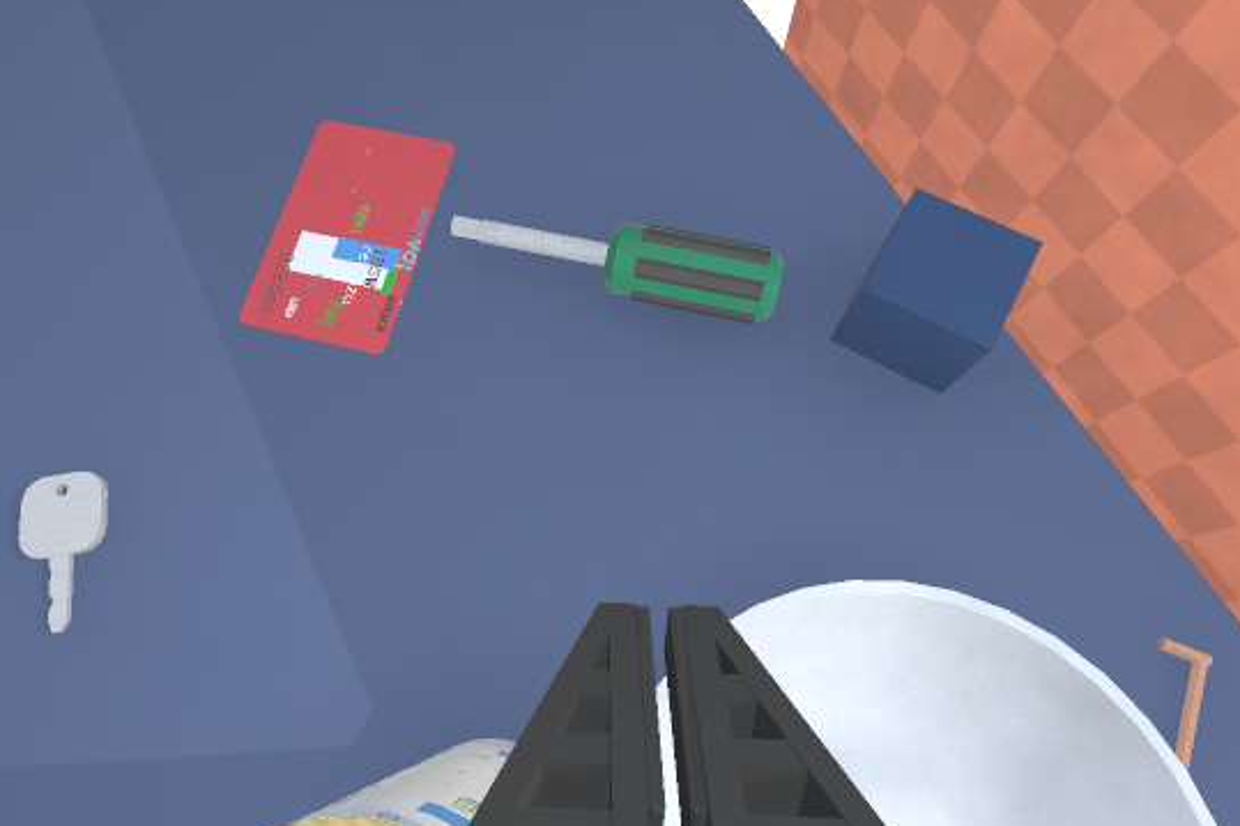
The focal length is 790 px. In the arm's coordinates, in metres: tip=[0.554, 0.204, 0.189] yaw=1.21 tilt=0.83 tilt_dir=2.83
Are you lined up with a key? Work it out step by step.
Key: at (63, 530)
Where the gripper would land, going straight down: (635, 650)
Offset right in the image ≈ -0.180 m
Offset up in the image ≈ 0.030 m
Image right, in the arm's axes = (cos(yaw), sin(yaw)) = (cos(1.21), sin(1.21)) = (0.353, 0.936)
Image up, in the arm's axes = (-sin(yaw), cos(yaw)) = (-0.936, 0.353)
Move = offset right · image right + offset up · image up = -0.180 · (0.353, 0.936) + 0.030 · (-0.936, 0.353) = (-0.092, -0.158) m
Target = tip + move = (0.554, 0.204) + (-0.092, -0.158) = (0.462, 0.046) m
Length of the move = √((-0.092)² + (-0.158)²) = 0.183 m
Lined up (within 0.02 m)? 0.183 ≥ 0.02, so no
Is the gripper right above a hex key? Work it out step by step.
Hex key: at (1190, 698)
Where the gripper would land, going straight down: (635, 650)
Offset right in the image ≈ 0.151 m
Offset up in the image ≈ -0.007 m
Image right, in the arm's axes = (cos(yaw), sin(yaw)) = (cos(1.21), sin(1.21)) = (0.353, 0.936)
Image up, in the arm's axes = (-sin(yaw), cos(yaw)) = (-0.936, 0.353)
Move = offset right · image right + offset up · image up = 0.151 · (0.353, 0.936) + (-0.007) · (-0.936, 0.353) = (0.060, 0.139) m
Target = tip + move = (0.554, 0.204) + (0.060, 0.139) = (0.614, 0.343) m
Length of the move = √(0.060² + 0.139²) = 0.151 m
Lined up (within 0.02 m)? 0.151 ≥ 0.02, so no
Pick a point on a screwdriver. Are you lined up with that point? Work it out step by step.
Screwdriver: at (659, 265)
Where the gripper would land, going straight down: (635, 650)
Offset right in the image ≈ 0.006 m
Offset up in the image ≈ 0.114 m
Image right, in the arm's axes = (cos(yaw), sin(yaw)) = (cos(1.21), sin(1.21)) = (0.353, 0.936)
Image up, in the arm's axes = (-sin(yaw), cos(yaw)) = (-0.936, 0.353)
Move = offset right · image right + offset up · image up = 0.006 · (0.353, 0.936) + 0.114 · (-0.936, 0.353) = (-0.105, 0.046) m
Target = tip + move = (0.554, 0.204) + (-0.105, 0.046) = (0.449, 0.250) m
Length of the move = √((-0.105)² + 0.046²) = 0.115 m
Lined up (within 0.02 m)? 0.115 ≥ 0.02, so no
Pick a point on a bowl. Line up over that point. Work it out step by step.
Bowl: at (983, 774)
Where the gripper would land, going straight down: (635, 650)
Offset right in the image ≈ 0.092 m
Offset up in the image ≈ -0.028 m
Image right, in the arm's axes = (cos(yaw), sin(yaw)) = (cos(1.21), sin(1.21)) = (0.353, 0.936)
Image up, in the arm's axes = (-sin(yaw), cos(yaw)) = (-0.936, 0.353)
Move = offset right · image right + offset up · image up = 0.092 · (0.353, 0.936) + (-0.028) · (-0.936, 0.353) = (0.059, 0.076) m
Target = tip + move = (0.554, 0.204) + (0.059, 0.076) = (0.613, 0.280) m
Length of the move = √(0.059² + 0.076²) = 0.096 m
Lined up already (within 0.02 m)? 0.096 ≥ 0.02, so no
